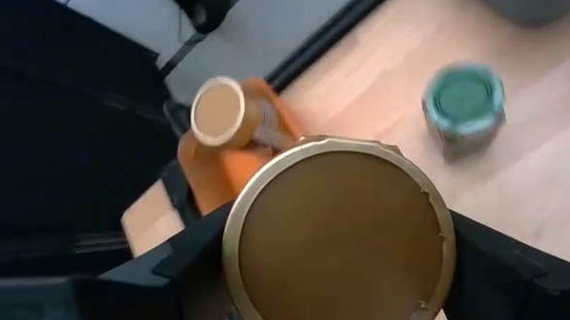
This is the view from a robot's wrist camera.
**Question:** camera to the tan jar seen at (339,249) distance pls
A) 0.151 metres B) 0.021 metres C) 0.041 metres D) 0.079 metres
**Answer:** D) 0.079 metres

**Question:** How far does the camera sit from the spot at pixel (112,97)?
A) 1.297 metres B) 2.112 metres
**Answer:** A) 1.297 metres

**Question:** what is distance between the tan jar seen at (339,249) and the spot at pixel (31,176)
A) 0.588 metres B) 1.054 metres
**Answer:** B) 1.054 metres

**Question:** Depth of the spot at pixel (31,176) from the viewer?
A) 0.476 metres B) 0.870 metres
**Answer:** B) 0.870 metres

